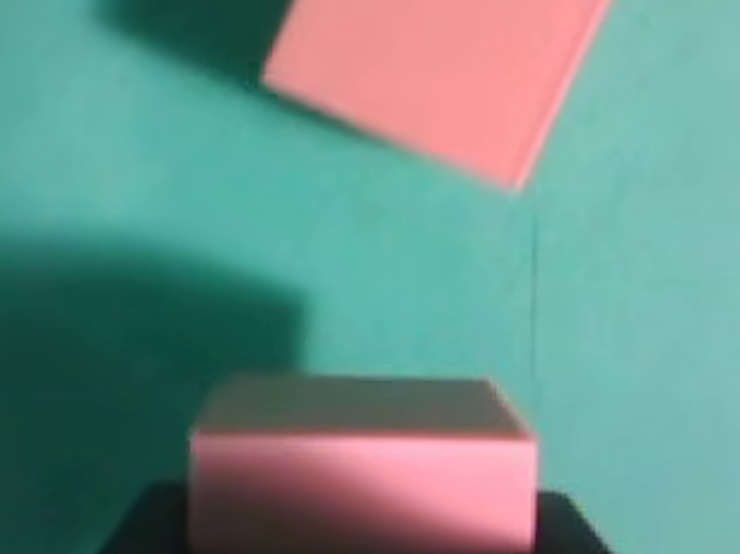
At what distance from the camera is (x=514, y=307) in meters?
0.156

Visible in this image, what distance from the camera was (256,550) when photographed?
0.104 metres

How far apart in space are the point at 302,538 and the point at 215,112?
6.5 centimetres

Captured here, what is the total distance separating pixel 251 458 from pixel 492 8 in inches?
2.02

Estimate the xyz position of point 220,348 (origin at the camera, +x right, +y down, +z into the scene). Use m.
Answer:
(-0.020, 0.009, 0.155)

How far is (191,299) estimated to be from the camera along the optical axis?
0.154 m

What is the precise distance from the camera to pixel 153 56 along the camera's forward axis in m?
0.148

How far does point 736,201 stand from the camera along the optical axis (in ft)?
0.507

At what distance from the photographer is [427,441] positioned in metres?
0.103

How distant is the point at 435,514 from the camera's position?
0.341 feet

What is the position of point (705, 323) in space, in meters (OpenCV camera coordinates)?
(0.044, 0.006, 0.157)

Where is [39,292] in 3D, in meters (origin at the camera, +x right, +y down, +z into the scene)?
(-0.043, 0.002, 0.154)

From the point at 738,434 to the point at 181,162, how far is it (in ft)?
0.268

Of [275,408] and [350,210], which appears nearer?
[275,408]

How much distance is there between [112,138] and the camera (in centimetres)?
15.0

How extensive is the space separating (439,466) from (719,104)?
2.90 inches

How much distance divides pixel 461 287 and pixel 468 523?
55mm

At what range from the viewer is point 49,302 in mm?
154

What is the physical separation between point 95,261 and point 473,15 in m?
0.062

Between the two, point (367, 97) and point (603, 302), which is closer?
point (367, 97)
